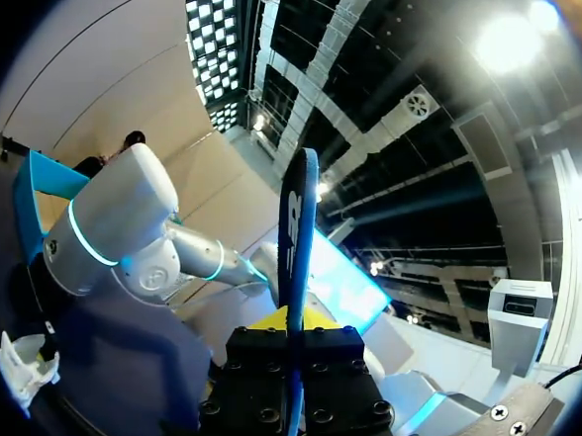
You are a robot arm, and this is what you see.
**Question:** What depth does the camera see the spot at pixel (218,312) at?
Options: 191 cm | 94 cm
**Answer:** 191 cm

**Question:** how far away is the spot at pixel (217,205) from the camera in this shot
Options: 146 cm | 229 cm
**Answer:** 229 cm

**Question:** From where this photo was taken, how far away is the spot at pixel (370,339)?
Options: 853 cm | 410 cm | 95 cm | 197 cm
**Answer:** 197 cm

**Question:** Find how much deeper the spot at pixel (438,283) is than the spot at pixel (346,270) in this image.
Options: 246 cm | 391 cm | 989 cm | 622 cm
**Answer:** 391 cm

